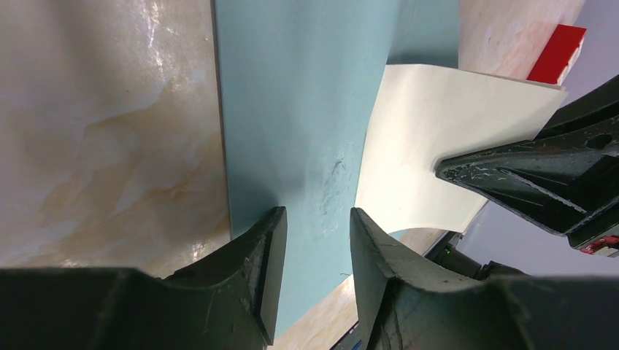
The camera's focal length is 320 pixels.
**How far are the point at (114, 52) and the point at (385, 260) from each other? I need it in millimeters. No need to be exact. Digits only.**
86

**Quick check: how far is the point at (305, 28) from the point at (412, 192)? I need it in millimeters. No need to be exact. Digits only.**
142

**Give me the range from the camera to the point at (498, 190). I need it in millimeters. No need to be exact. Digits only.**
194

